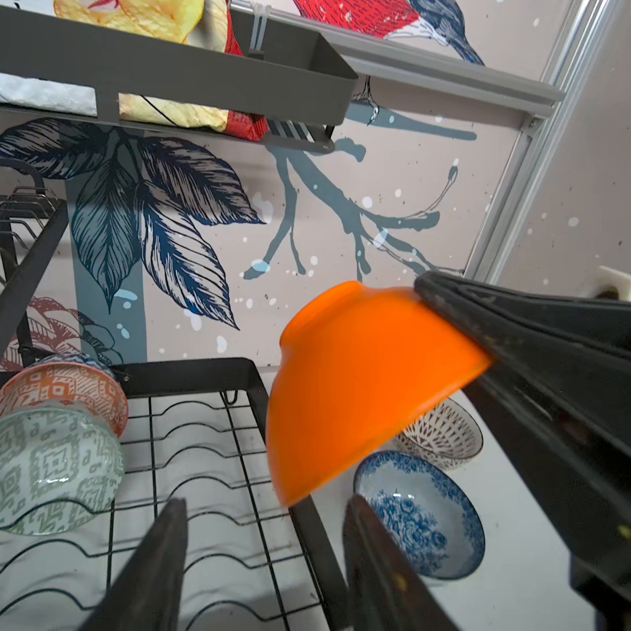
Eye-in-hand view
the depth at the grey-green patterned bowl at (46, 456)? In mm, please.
335 millimetres.

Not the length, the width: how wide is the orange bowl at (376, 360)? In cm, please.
Approximately 7.3 centimetres.

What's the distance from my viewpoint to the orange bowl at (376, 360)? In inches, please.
Looks like 4.4 inches.

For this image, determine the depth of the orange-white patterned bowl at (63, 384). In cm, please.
It's 32.2 centimetres away.

